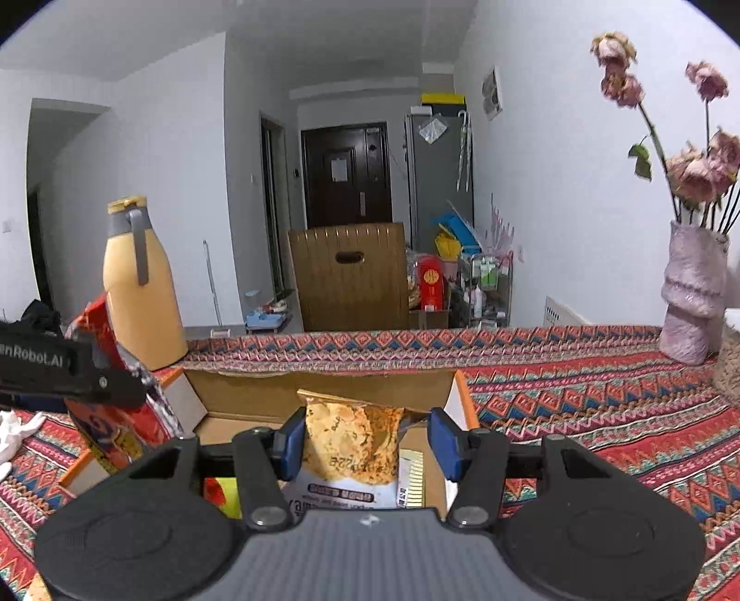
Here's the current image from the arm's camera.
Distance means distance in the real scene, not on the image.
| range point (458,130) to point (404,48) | 49.0 inches |
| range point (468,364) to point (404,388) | 7.2 inches |
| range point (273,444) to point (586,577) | 3.4 inches |
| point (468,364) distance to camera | 19.4 inches |
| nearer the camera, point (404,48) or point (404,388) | point (404,388) |
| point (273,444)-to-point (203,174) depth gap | 87.9 inches |
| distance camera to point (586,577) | 1.3 inches |
